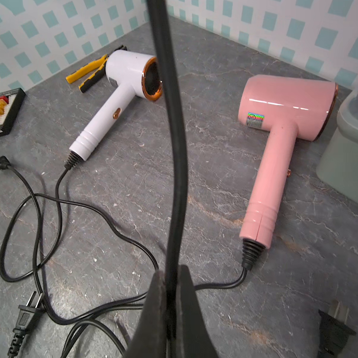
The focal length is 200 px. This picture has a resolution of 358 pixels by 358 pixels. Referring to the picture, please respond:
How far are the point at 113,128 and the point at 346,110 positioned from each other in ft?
1.134

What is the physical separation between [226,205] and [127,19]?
676mm

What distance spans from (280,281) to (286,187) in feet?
0.375

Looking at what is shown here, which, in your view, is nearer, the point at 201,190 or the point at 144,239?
the point at 144,239

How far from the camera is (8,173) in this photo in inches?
14.41

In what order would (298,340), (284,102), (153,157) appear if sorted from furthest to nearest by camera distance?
(153,157), (284,102), (298,340)

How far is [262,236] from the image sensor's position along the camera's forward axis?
0.228 meters

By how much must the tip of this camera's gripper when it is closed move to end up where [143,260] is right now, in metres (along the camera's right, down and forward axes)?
(-0.042, 0.050, 0.164)

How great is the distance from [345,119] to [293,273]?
0.516ft

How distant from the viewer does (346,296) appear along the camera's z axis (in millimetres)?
220

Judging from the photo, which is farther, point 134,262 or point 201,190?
point 201,190

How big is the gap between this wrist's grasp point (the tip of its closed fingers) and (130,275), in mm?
179

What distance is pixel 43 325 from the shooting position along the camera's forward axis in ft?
0.775

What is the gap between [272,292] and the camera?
0.229 meters

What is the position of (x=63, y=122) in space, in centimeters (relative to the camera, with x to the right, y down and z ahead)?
(-25.1, -11.5, 41.8)

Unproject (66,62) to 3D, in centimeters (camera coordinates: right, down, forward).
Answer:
(-35.0, -34.0, 59.5)

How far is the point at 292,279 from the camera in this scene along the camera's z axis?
0.233 metres

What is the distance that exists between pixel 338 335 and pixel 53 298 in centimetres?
31.3

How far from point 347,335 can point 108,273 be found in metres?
0.255

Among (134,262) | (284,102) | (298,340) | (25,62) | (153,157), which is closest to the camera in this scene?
(298,340)

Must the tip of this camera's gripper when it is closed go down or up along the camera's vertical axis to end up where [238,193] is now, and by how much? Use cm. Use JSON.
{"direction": "up", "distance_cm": 3.0}

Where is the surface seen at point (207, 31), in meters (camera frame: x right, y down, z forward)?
(0.074, -0.358, 0.518)

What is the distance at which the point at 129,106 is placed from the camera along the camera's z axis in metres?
0.415

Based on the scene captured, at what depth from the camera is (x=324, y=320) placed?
21.1 centimetres

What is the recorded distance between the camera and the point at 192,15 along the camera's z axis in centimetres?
58.1

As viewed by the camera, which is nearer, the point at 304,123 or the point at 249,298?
the point at 249,298

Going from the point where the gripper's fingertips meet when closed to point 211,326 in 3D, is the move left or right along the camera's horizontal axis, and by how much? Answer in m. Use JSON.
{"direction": "right", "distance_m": 0.039}
